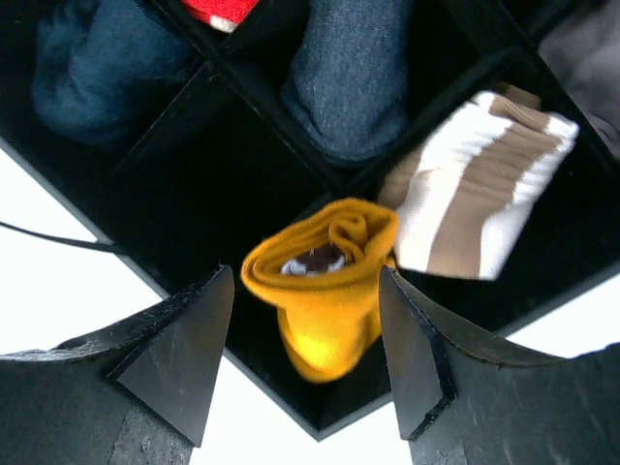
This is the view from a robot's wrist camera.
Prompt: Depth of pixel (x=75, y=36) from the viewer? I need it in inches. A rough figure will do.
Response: 7 in

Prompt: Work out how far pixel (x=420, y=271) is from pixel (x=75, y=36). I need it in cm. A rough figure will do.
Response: 18 cm

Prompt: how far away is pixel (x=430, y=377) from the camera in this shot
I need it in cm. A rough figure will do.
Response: 8 cm

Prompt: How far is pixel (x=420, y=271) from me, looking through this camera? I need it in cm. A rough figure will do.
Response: 17 cm

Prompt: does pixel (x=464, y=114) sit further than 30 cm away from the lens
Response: No

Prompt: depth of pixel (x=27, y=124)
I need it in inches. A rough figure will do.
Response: 6 in

